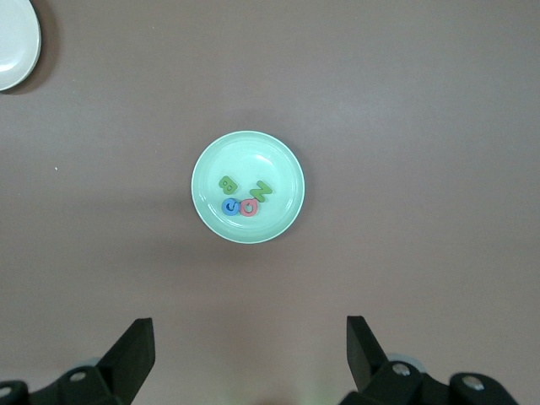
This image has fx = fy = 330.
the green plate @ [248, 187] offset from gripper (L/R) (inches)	left by 1
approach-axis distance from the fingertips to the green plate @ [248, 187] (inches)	17
